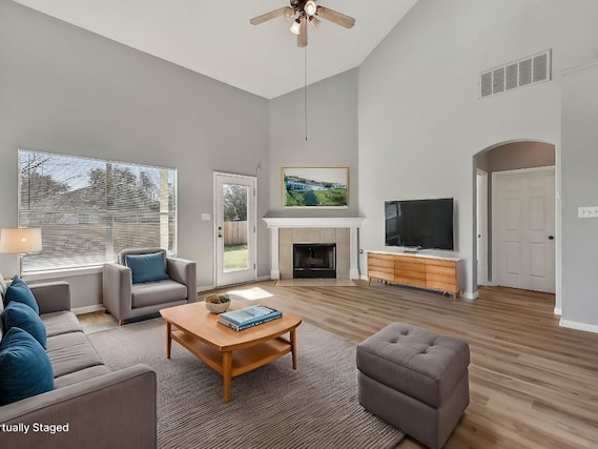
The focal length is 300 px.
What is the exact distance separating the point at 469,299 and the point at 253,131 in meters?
4.74

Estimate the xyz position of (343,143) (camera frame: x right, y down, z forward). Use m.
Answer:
(0.88, -1.60, 5.98)

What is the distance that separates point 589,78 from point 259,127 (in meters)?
4.88

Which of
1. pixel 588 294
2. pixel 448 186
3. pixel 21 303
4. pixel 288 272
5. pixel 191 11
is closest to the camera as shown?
pixel 21 303

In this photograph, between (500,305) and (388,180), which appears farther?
(388,180)

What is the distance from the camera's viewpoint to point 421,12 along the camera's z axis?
4.94 metres

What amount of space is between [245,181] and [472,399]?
484cm

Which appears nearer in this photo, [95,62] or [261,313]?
[261,313]

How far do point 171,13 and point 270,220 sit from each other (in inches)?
137

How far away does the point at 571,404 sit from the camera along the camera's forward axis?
6.42ft

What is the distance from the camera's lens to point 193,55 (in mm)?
4688

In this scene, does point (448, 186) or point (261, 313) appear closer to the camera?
point (261, 313)

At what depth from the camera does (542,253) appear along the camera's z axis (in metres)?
4.74

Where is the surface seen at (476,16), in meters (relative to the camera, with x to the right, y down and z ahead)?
(2.57, -3.01, 4.31)

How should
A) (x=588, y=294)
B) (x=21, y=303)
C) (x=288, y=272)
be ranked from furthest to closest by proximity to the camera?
(x=288, y=272)
(x=588, y=294)
(x=21, y=303)

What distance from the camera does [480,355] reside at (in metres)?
2.65

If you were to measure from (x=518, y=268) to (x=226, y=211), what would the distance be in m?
5.15

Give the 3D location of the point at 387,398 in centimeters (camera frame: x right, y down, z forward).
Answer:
(52, 102, 178)

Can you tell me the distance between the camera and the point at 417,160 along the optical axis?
5006 mm

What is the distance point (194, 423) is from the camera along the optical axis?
1.87 meters

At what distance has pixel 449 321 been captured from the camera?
11.5 ft

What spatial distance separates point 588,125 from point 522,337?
2326 millimetres

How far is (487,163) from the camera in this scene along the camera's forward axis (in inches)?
210
